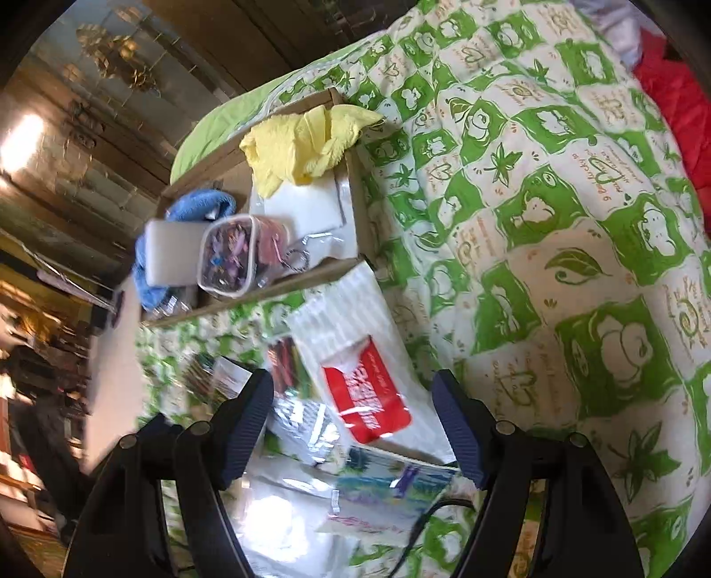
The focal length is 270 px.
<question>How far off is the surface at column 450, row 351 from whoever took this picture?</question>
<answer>Maybe 15.7 cm.</answer>
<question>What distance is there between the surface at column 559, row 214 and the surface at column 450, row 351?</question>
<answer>The distance is about 10.0 cm.</answer>
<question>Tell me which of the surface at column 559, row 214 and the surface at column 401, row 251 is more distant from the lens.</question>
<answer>The surface at column 401, row 251 is further away.</answer>
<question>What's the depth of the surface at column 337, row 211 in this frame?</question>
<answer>About 21.7 cm from the camera.</answer>
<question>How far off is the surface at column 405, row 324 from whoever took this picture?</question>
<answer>The surface at column 405, row 324 sits about 18.5 cm away.</answer>
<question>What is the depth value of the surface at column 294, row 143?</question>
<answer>The surface at column 294, row 143 sits about 18.5 cm away.</answer>
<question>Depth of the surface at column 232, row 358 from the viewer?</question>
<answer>Roughly 23.3 cm.</answer>
